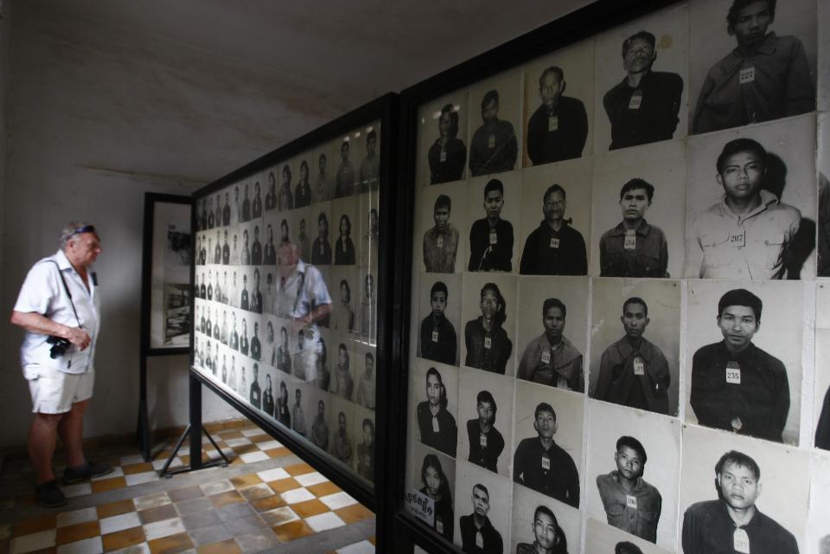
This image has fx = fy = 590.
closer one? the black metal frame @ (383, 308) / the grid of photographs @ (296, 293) The black metal frame
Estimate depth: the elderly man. Roughly 3.38 m
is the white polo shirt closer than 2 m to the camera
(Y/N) N
